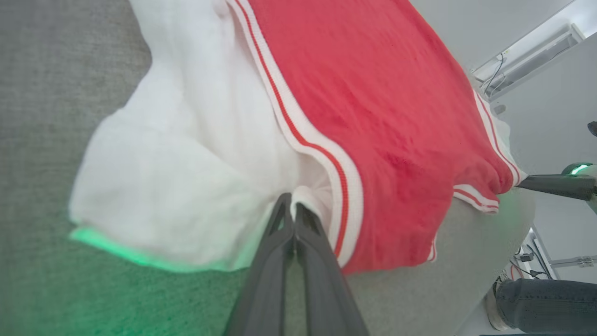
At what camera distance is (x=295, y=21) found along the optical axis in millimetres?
171

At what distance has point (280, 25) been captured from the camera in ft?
0.53

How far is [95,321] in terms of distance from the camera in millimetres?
69

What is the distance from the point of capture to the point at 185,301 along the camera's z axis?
3.11 inches

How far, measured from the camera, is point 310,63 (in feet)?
0.52

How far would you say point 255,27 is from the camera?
0.481ft

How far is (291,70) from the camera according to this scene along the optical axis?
0.15m

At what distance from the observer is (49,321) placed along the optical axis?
0.06 meters
